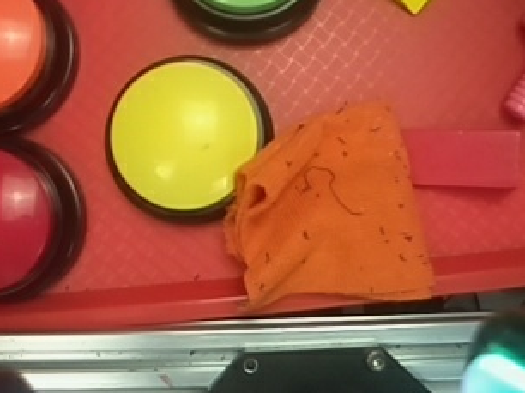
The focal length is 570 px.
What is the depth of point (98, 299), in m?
0.296
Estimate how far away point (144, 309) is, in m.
0.287
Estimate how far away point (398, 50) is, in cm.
30.4
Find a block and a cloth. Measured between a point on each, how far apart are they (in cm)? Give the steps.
Block: at (464, 158), depth ~ 28.9 cm
Cloth: at (330, 208), depth ~ 26.9 cm
Offset across the image ~ 7.6 cm
Depth offset = 28.9 - 26.9 = 2.0 cm
Straight-line distance = sqrt(offset across the image**2 + depth offset**2) = sqrt(7.6**2 + 2.0**2) = 7.9 cm
